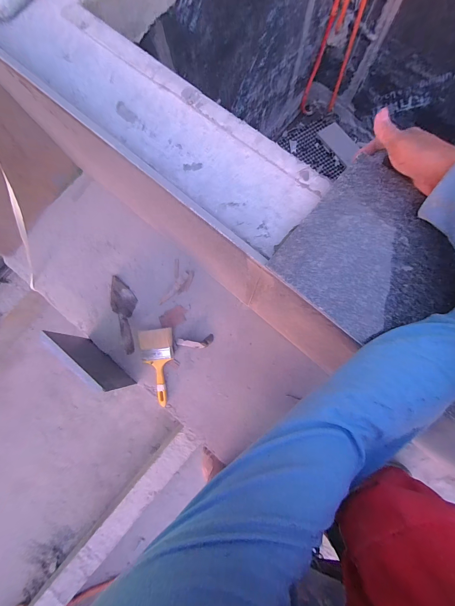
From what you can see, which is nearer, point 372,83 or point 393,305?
point 393,305

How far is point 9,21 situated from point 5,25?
10 millimetres

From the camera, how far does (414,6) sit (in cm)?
101.4

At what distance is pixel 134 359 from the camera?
755 mm

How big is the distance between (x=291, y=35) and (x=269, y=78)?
165 millimetres

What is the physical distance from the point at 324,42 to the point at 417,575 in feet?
6.44

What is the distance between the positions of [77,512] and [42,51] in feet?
6.08

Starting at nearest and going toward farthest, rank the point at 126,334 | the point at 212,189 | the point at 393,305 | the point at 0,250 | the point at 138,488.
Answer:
the point at 393,305 < the point at 212,189 < the point at 126,334 < the point at 0,250 < the point at 138,488

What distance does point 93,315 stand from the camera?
75.5 centimetres

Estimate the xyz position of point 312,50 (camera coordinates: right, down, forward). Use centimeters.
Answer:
(44.9, -134.2, 127.6)

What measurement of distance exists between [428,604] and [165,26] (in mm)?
1055

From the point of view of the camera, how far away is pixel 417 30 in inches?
41.79

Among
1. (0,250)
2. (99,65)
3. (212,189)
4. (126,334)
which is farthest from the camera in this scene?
(0,250)

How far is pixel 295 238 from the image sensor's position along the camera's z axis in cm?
32.7

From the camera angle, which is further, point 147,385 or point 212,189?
point 147,385

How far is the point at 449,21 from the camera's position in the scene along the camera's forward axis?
0.98 m

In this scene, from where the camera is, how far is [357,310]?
31.1 centimetres

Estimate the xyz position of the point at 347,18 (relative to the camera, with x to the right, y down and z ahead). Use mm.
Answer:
(576, -1361, 1149)

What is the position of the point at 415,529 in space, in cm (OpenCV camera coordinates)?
(13.8, 16.7, 17.7)

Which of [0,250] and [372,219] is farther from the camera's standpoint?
[0,250]

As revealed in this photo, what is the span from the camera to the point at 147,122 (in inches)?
16.52

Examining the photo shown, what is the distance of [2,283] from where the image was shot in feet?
3.91

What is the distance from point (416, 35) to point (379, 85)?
22.6 centimetres
